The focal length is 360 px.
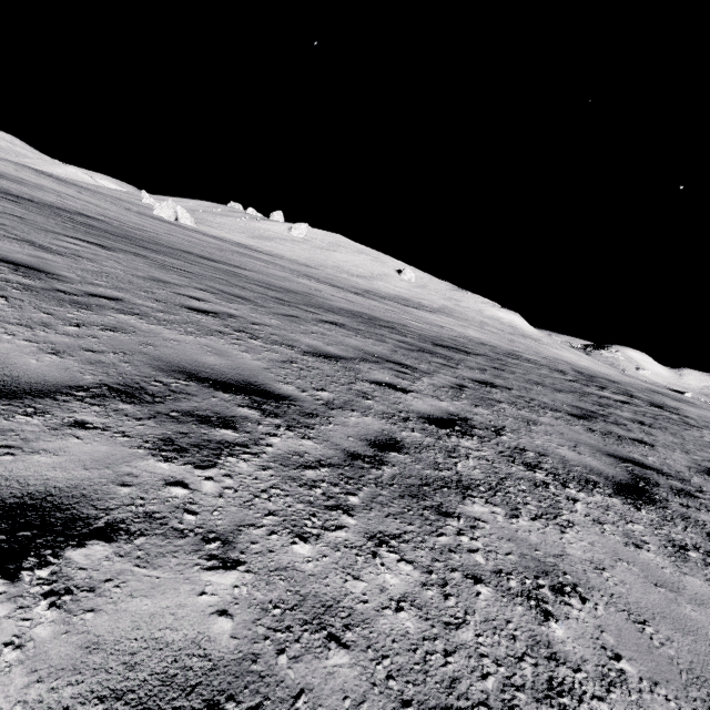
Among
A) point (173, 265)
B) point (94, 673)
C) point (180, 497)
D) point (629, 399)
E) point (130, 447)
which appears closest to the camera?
point (94, 673)

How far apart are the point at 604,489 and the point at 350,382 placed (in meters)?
2.98

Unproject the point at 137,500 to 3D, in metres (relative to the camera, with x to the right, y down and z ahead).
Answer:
(-0.95, 0.64, 1.55)

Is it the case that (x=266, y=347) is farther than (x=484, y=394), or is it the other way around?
(x=484, y=394)

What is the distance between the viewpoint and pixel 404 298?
5066cm

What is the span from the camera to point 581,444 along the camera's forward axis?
17.4ft

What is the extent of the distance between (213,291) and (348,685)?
8.08 meters

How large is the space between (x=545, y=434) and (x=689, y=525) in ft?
6.02

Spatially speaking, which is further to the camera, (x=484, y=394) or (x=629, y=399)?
(x=629, y=399)

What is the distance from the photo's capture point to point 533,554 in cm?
215

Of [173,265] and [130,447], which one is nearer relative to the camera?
[130,447]

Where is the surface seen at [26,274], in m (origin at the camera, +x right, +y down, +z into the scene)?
(-4.06, -0.99, 4.39)

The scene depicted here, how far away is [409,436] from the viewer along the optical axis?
3.38m

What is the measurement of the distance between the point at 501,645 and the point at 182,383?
2.62 metres

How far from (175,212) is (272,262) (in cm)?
2360

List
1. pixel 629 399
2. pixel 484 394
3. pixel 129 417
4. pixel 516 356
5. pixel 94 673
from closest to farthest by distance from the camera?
pixel 94 673 → pixel 129 417 → pixel 484 394 → pixel 629 399 → pixel 516 356

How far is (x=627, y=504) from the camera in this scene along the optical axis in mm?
3516

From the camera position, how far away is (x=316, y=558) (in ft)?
5.14

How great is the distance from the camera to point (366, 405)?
385cm

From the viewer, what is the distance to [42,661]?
3.05ft

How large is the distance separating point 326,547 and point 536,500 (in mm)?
2069

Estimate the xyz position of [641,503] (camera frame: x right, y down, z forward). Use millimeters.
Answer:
(2972, 1535, 3680)

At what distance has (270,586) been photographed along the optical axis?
1.36 metres
